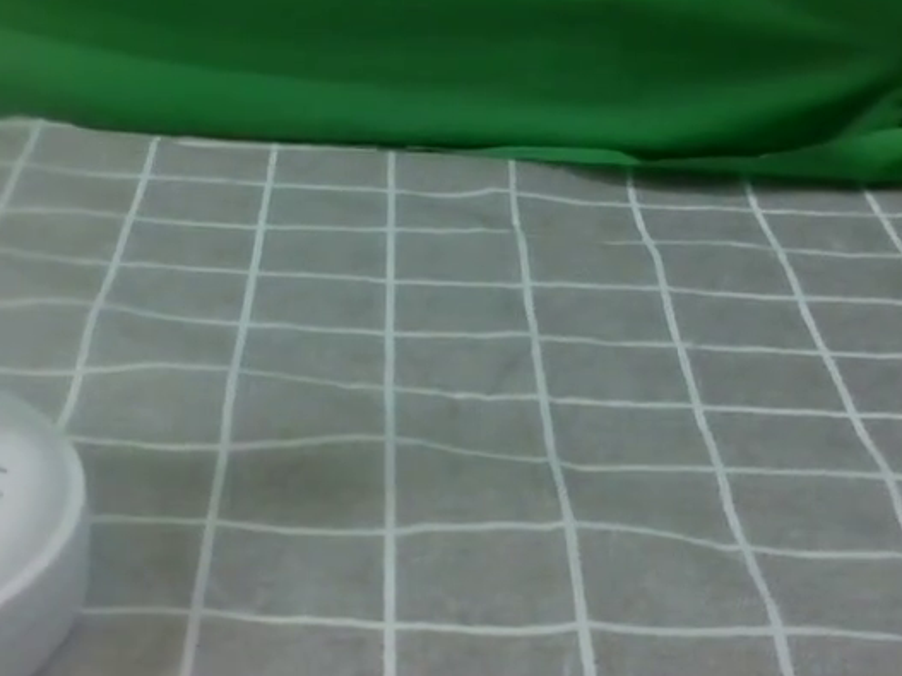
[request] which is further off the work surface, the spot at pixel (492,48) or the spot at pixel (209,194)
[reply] spot at pixel (492,48)
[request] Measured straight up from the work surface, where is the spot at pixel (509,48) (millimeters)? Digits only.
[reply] 40
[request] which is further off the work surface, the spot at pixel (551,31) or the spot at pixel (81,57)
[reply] spot at pixel (551,31)
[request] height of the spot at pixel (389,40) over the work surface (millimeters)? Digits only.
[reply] 40
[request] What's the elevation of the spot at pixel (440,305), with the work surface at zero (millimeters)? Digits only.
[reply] 0
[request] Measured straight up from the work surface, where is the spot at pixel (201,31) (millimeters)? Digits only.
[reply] 37
